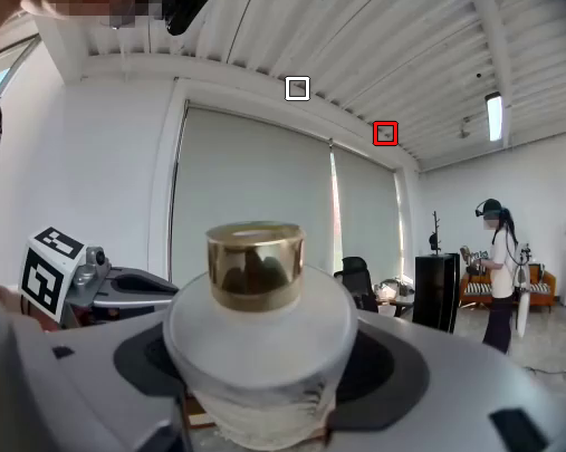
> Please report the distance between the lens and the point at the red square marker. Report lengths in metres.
2.43 m
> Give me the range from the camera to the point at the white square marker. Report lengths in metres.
1.63 m
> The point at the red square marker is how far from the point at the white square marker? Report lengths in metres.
1.74 m
